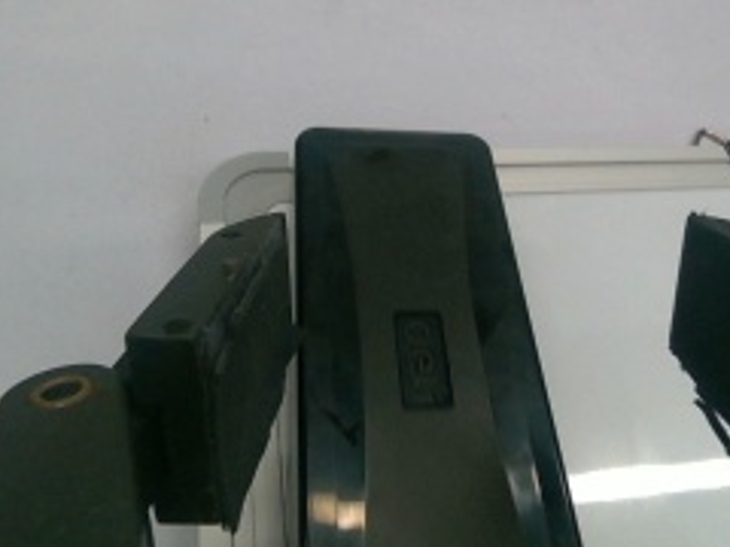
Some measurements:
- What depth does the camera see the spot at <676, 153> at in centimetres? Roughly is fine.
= 21
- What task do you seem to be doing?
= Grasping or placing a whiteboard eraser
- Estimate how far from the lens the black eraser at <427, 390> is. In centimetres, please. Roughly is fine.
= 13
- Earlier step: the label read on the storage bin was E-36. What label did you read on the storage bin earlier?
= E-36
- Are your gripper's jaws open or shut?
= Open
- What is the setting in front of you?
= A whiteboard against a pale wall
